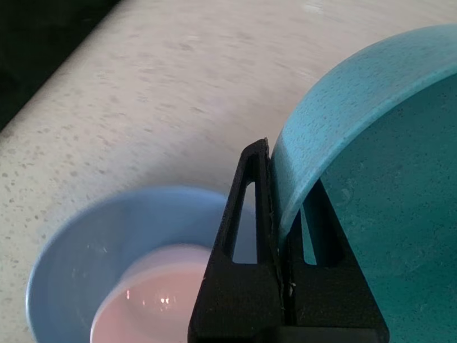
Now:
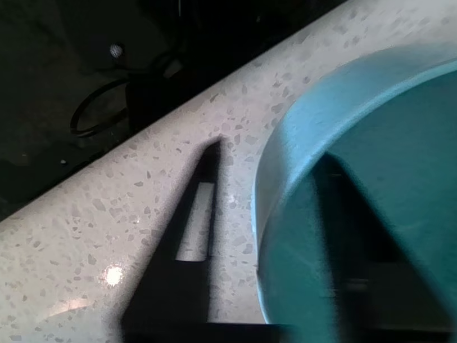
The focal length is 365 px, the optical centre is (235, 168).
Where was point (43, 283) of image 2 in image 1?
[79, 119]
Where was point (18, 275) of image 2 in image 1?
[62, 114]
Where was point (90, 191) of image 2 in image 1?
[98, 43]
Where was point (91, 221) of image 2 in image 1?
[102, 65]
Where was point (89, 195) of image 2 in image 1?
[98, 46]
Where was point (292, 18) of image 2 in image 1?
out of view
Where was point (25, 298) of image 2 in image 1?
[69, 133]
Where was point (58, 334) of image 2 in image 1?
[94, 163]
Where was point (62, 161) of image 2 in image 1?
[79, 23]
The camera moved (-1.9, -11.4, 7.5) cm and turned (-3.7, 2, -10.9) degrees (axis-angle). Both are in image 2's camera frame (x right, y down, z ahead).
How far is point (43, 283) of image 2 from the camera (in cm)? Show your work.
Same point in image 1: (79, 119)
Lens distortion: small
Without the rotation = (79, 119) rotated by (3.7, -2, 10.9) degrees = (76, 63)
Disparity in y = 63 - 283 = -220 px
Pixels from centre = 63 - 168 = -105 px
Depth = (focal length × move down - pixels from centre × move ahead) / disparity = (365 × (-11.4) - (-105) × 7.5) / (-220) = (-4161 - (-787.5)) / (-220) = -3373.5 / (-220) = 15.3 cm
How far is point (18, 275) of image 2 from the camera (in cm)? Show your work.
Same point in image 1: (62, 114)
Lens distortion: small
Without the rotation = (62, 114) rotated by (3.7, -2, 10.9) degrees = (60, 54)
Disparity in y = 54 - 275 = -221 px
Pixels from centre = 54 - 168 = -114 px
Depth = (focal length × move down - pixels from centre × move ahead) / disparity = (365 × (-11.4) - (-114) × 7.5) / (-221) = (-4161 - (-855)) / (-221) = -3306 / (-221) = 15.0 cm
